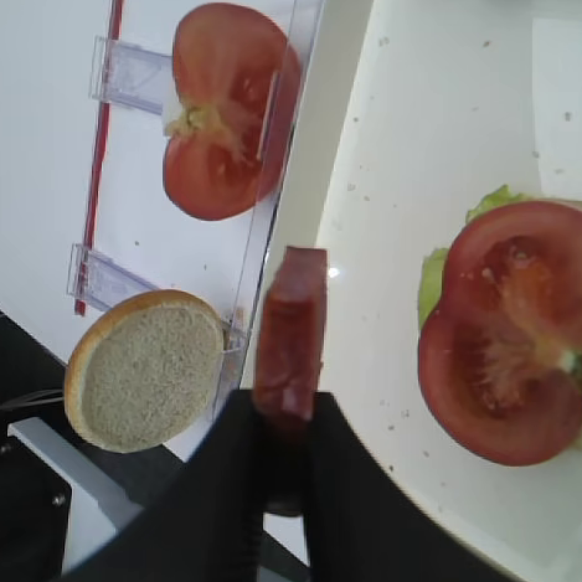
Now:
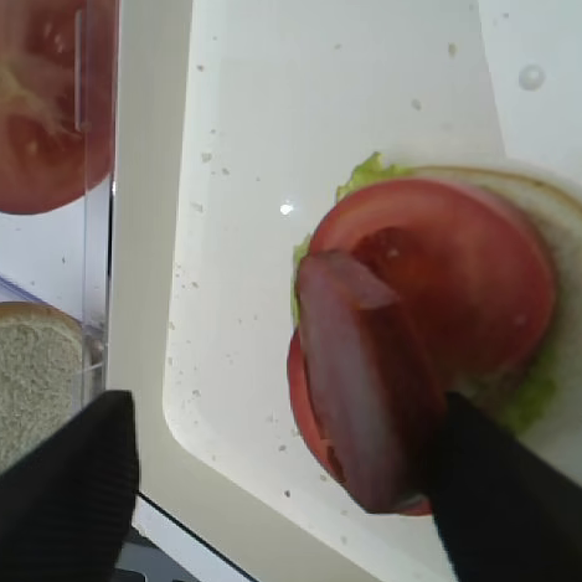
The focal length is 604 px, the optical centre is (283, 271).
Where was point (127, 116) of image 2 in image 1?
[298, 150]
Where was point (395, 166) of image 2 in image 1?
[522, 194]
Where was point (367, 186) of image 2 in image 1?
[501, 206]
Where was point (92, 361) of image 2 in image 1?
[224, 349]
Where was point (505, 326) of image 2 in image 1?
out of view
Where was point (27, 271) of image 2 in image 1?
[169, 275]
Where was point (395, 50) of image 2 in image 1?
[522, 114]
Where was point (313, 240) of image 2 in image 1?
[453, 245]
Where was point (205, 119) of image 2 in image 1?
[354, 158]
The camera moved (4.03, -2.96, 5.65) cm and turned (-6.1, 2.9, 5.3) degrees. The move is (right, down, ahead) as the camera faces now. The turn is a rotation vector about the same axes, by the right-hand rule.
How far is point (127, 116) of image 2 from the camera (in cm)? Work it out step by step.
Match in image 1: (298, 150)
Lens distortion: small
With the camera's turn undone = (298, 150) rotated by (6.1, -2.9, -5.3) degrees = (253, 82)
Parallax in x = 253 - 127 = 126 px
Pixels from centre = 253 - 283 = -30 px
Depth = (focal length · move right - pixels from centre · move ahead) / parallax = (604 · 4.03 - (-30) · 5.65) / 126 = (2434.12 - (-169.5)) / 126 = 2603.62 / 126 = 20.7 cm
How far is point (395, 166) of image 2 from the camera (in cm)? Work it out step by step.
Match in image 1: (522, 194)
Lens distortion: small
With the camera's turn undone = (522, 194) rotated by (6.1, -2.9, -5.3) degrees = (481, 109)
Parallax in x = 481 - 395 = 86 px
Pixels from centre = 481 - 283 = 198 px
Depth = (focal length · move right - pixels from centre · move ahead) / parallax = (604 · 4.03 - 198 · 5.65) / 86 = (2434.12 - 1118.7) / 86 = 1315.42 / 86 = 15.3 cm
